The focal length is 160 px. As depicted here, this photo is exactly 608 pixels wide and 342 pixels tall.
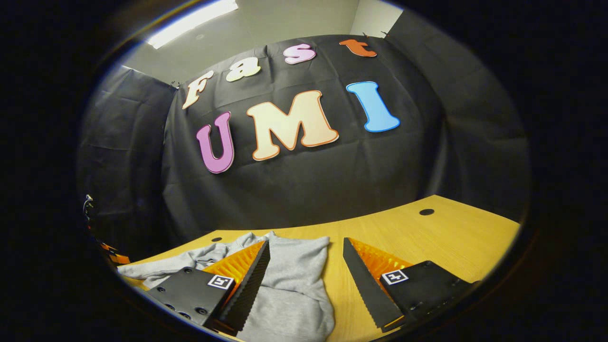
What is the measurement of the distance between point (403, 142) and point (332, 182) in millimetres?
385

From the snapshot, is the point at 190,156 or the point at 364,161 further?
the point at 190,156

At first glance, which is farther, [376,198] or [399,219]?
[376,198]

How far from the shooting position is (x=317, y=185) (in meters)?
0.629

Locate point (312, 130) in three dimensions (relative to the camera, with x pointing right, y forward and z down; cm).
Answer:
(3.6, 62.7, -21.6)

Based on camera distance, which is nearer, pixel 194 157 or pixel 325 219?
pixel 325 219

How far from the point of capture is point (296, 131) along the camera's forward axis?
25.06 inches

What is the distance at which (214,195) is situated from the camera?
0.715 meters

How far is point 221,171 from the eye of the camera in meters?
0.693

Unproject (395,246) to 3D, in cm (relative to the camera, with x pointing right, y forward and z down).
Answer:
(22.1, 28.4, 19.6)

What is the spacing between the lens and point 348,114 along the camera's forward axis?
0.603 metres

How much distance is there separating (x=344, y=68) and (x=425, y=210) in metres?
0.848

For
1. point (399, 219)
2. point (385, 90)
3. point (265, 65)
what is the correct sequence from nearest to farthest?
point (399, 219) < point (385, 90) < point (265, 65)

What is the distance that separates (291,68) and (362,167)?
0.711 m

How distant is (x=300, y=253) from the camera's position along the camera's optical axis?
36.7 centimetres

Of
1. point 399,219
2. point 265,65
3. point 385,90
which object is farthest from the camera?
point 265,65

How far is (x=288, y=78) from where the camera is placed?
654 mm

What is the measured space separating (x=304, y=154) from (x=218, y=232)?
0.661m

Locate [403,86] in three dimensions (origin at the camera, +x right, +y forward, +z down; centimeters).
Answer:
(52.1, 54.0, -52.7)

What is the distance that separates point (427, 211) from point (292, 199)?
552mm

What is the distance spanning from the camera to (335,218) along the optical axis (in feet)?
2.038

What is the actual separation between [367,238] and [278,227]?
42.5cm

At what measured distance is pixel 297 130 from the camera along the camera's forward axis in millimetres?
636
